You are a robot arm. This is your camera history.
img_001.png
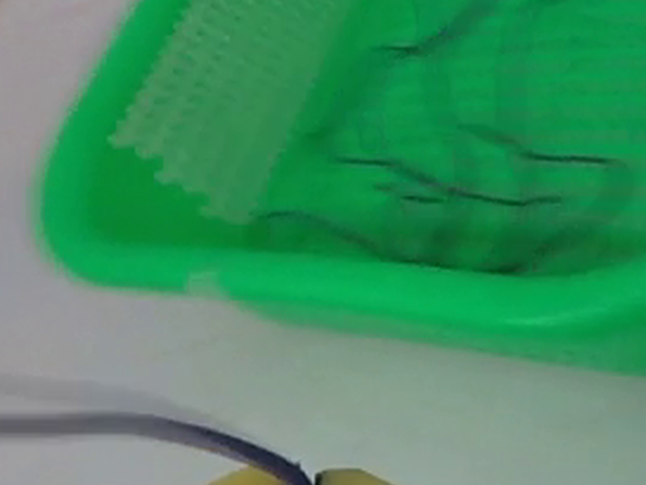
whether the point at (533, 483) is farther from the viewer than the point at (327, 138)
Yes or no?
No.
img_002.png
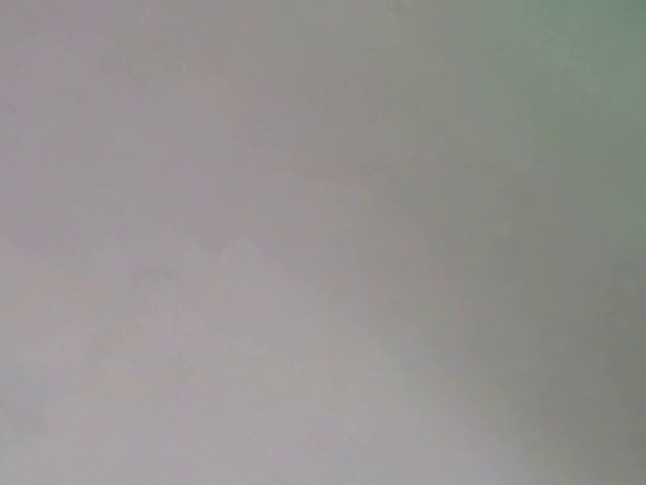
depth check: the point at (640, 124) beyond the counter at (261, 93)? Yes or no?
No.
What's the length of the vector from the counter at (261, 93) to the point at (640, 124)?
11.7 cm.
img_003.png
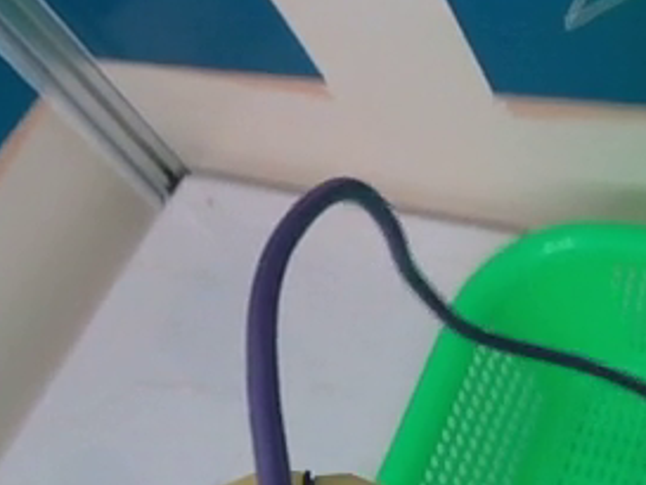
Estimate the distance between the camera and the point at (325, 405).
61.4 cm.
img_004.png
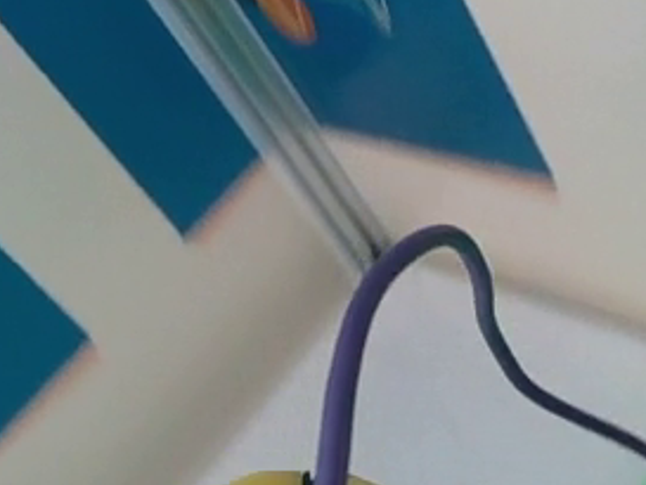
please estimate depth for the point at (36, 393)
71.0 cm.
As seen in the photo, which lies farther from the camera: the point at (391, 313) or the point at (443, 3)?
The point at (391, 313).
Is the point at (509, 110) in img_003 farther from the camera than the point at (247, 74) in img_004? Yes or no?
No.
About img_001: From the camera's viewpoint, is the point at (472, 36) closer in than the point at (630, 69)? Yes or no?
No.
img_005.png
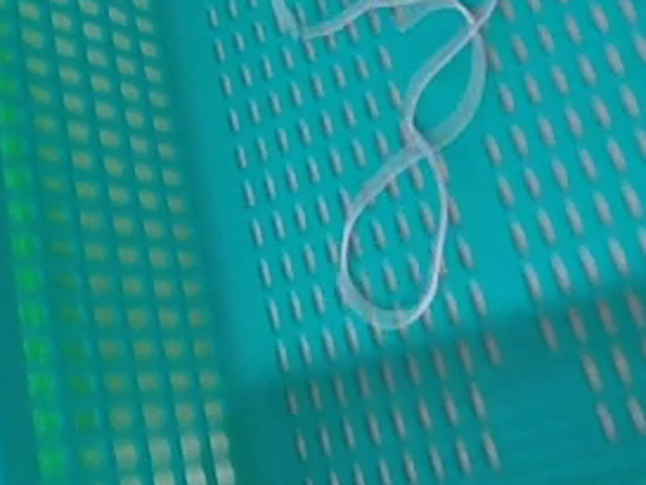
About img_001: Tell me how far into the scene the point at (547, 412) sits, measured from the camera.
28.9 cm.
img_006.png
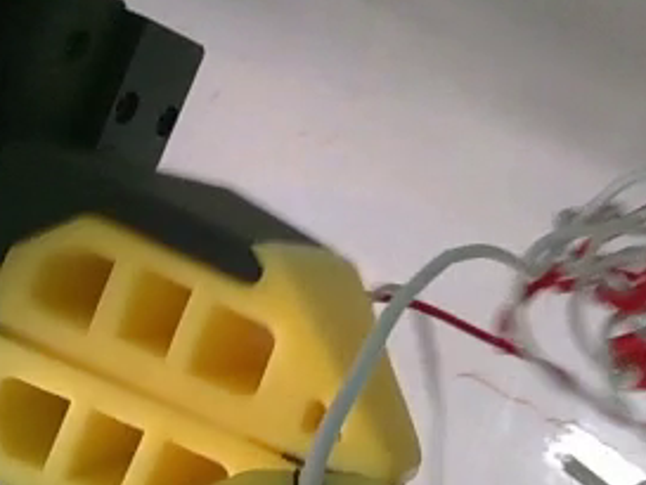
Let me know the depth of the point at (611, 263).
26.0 cm.
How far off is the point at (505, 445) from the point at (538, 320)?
3.9 cm.
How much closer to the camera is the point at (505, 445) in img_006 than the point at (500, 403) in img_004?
37.5 cm.
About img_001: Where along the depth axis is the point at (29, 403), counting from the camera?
42.0 cm.
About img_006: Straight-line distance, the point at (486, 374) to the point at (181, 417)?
17.6 cm.
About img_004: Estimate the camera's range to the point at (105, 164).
70.2 cm.
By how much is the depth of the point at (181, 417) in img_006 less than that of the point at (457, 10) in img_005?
18.6 cm.
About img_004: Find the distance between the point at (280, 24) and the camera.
67.7 cm.
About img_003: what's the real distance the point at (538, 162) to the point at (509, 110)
4.7 cm.
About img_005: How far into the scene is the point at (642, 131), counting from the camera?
28.3 cm.
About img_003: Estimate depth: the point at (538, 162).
55.3 cm.
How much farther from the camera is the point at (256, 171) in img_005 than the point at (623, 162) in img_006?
7.6 cm.
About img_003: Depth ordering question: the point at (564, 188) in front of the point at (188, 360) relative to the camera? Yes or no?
Yes.
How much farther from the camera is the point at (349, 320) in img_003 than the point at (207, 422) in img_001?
28.4 cm.
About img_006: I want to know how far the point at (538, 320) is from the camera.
27.7 cm.
